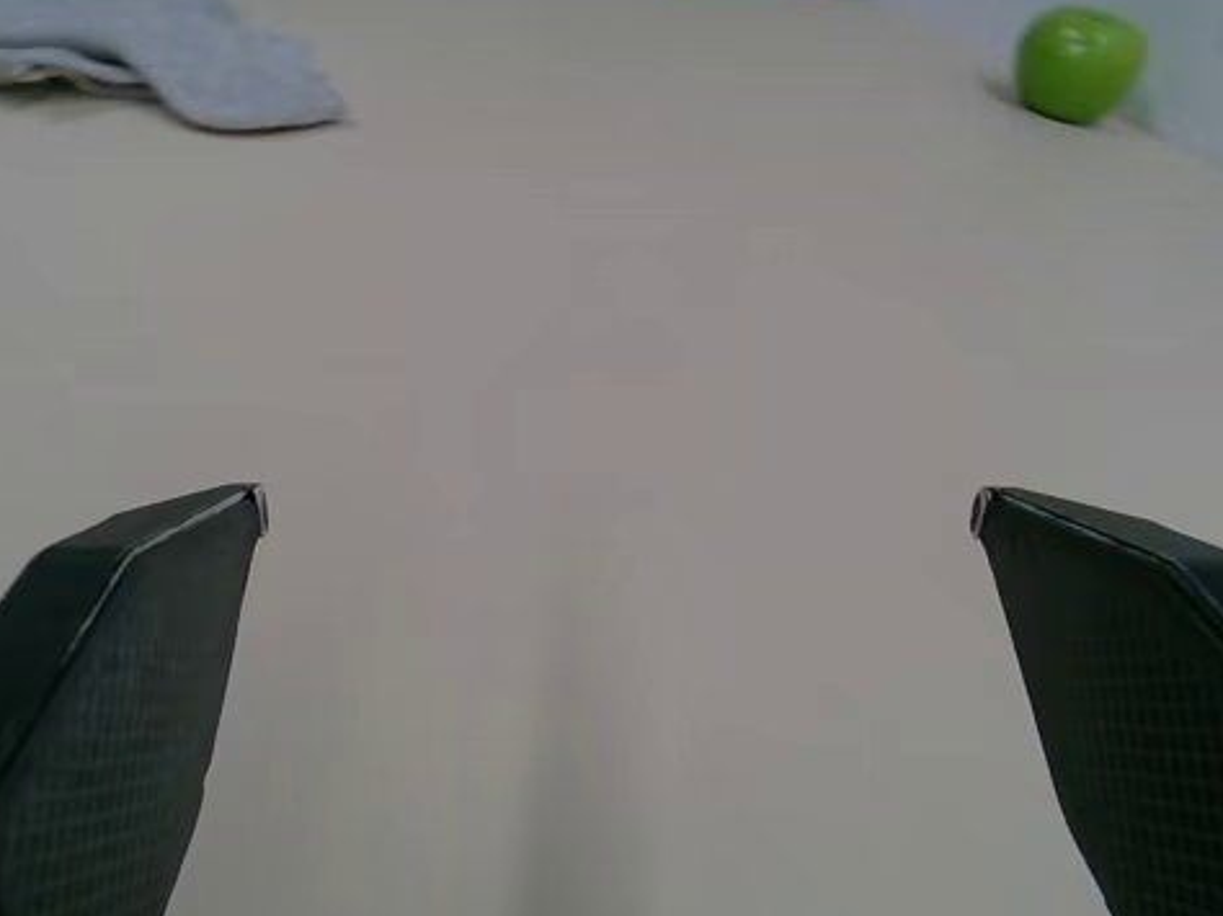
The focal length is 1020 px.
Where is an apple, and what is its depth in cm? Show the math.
Position in the image: (1079, 63)
Edges: (1018, 53), (1140, 77)
Size in pixels = √((1140 − 1018)² + (77 − 53)²) = 124 px
Actual size ≈ 7.7 cm
Distance = focal length × actual size / size in pixels = 1020 × 7.7 / 124 = 63.3 cm
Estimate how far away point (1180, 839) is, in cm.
6.9
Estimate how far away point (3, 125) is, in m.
0.370
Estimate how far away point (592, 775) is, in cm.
17.9
